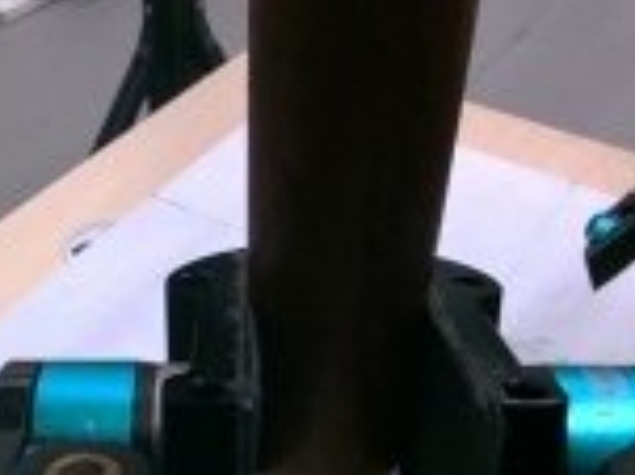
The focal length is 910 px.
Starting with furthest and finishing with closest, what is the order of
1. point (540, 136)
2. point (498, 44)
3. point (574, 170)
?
1. point (498, 44)
2. point (540, 136)
3. point (574, 170)

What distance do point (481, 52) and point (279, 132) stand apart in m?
2.32

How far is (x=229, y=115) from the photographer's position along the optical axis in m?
0.80

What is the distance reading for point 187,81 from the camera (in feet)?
5.38

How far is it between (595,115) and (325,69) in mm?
2136

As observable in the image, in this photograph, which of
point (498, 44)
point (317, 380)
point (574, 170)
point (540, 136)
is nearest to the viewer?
point (317, 380)

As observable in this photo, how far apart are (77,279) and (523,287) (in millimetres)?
294

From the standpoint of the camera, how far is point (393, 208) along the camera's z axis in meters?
0.08

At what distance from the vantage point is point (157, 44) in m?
1.59

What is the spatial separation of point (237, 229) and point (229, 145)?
11.2 centimetres

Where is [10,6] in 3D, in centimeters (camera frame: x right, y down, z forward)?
(-78.3, -58.9, 228.1)

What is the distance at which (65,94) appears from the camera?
6.656ft

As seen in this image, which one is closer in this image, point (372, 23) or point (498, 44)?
point (372, 23)

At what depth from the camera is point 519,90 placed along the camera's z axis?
2.18 metres

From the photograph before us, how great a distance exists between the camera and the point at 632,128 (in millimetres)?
2072

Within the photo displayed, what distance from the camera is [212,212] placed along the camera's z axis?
65.9cm

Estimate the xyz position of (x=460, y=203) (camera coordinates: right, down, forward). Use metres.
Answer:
(0.104, -0.024, 0.688)

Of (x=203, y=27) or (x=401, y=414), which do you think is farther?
(x=203, y=27)

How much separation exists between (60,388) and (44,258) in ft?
1.86

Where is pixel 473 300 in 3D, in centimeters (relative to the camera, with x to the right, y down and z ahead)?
(1.6, 0.7, 9.8)

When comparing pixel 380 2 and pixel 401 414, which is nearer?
pixel 380 2

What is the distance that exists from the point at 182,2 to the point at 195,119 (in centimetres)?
83.8

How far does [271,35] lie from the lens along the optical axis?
0.251ft
